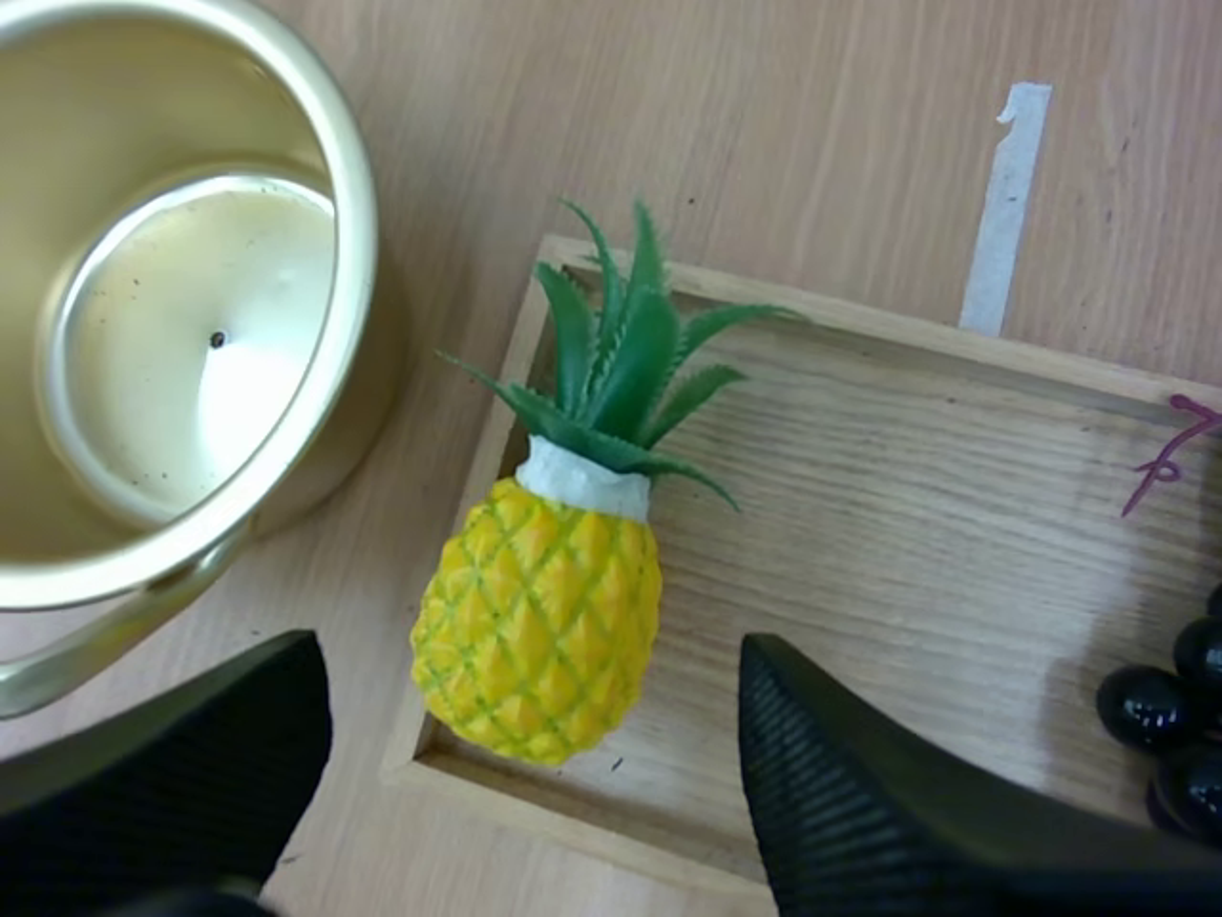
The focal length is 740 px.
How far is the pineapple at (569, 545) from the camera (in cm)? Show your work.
True size ≈ 12.1 cm
Edge pixels: (514, 755), (653, 227)
Size in the image = √((653 - 514)² + (755 - 227)²) = 546 px
Depth = focal length × true size / size in the image = 740 × 12.1 / 546 = 16.4 cm
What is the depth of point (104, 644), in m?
0.156
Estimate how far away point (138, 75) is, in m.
0.213
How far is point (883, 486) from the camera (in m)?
0.208
